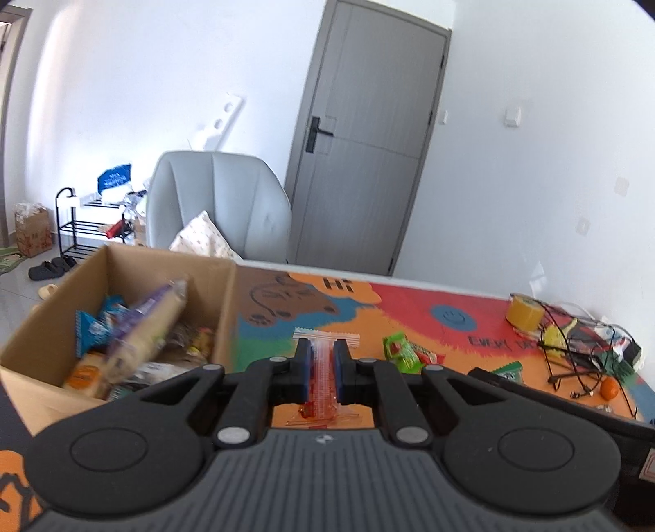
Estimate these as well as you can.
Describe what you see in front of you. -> Your black gripper is over a table with a colourful cartoon mat, an open box of packaged snacks, a few small packets and some tangled wires, with a grey chair and a grey door behind.
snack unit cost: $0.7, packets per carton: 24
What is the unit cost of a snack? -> $0.7
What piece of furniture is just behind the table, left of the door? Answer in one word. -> Chair
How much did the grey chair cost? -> Can't tell from the photo.
Find the depth of the cardboard box located at column 123, row 266. -> 27.6 cm
